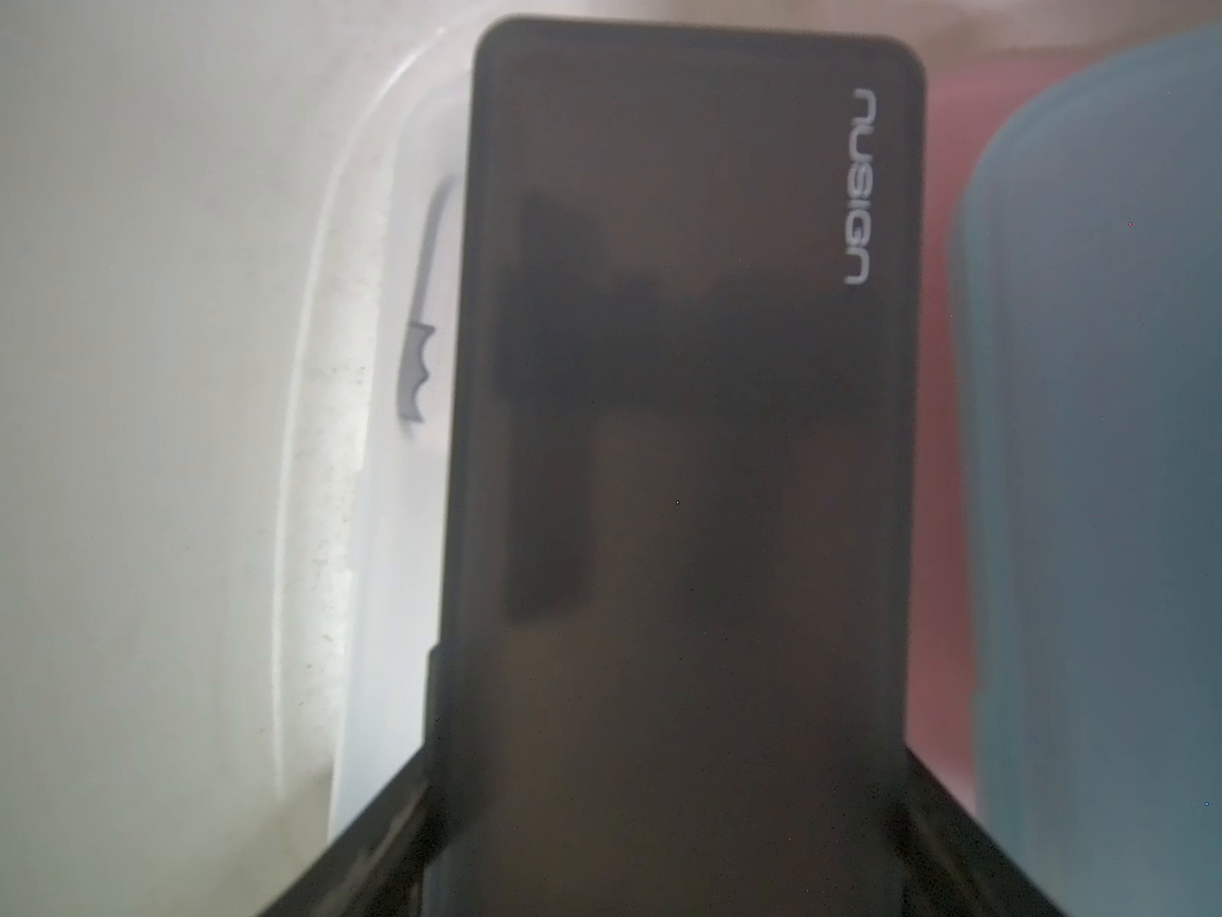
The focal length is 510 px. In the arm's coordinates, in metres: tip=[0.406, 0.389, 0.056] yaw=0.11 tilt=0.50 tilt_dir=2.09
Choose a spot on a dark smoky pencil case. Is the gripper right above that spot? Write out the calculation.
Dark smoky pencil case: pixel (677, 396)
Spot straight below the gripper: (701, 658)
Offset right in the image ≈ 0.003 m
Offset up in the image ≈ 0.059 m
Image right, in the arm's axes = (cos(yaw), sin(yaw)) = (cos(0.11), sin(0.11)) = (0.994, 0.110)
Image up, in the arm's axes = (-sin(yaw), cos(yaw)) = (-0.110, 0.994)
Move = offset right · image right + offset up · image up = 0.003 · (0.994, 0.110) + 0.059 · (-0.110, 0.994) = (-0.004, 0.059) m
Target = tip + move = (0.406, 0.389) + (-0.004, 0.059) = (0.402, 0.448) m
Length of the move = √((-0.004)² + 0.059²) = 0.059 m
Lined up (within 0.02 m)? 0.059 ≥ 0.02, so no
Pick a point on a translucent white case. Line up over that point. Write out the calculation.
Translucent white case: pixel (391, 396)
Spot straight below the gripper: (701, 658)
Offset right in the image ≈ -0.090 m
Offset up in the image ≈ 0.065 m
Image right, in the arm's axes = (cos(yaw), sin(yaw)) = (cos(0.11), sin(0.11)) = (0.994, 0.110)
Image up, in the arm's axes = (-sin(yaw), cos(yaw)) = (-0.110, 0.994)
Move = offset right · image right + offset up · image up = -0.090 · (0.994, 0.110) + 0.065 · (-0.110, 0.994) = (-0.097, 0.055) m
Target = tip + move = (0.406, 0.389) + (-0.097, 0.055) = (0.309, 0.444) m
Length of the move = √((-0.097)² + 0.055²) = 0.112 m
Lined up before the move (within 0.02 m)? 0.112 ≥ 0.02, so no
